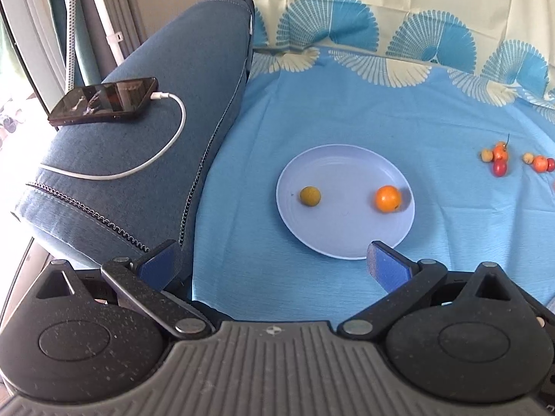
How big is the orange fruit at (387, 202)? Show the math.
Physical span ≈ 3.6 cm
Opposite edges: (386, 185), (389, 212)
Apparent span = √((389 − 386)² + (212 − 185)²) = 27 px
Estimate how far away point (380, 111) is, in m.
0.517
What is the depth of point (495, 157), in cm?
41.6
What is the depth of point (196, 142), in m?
0.379
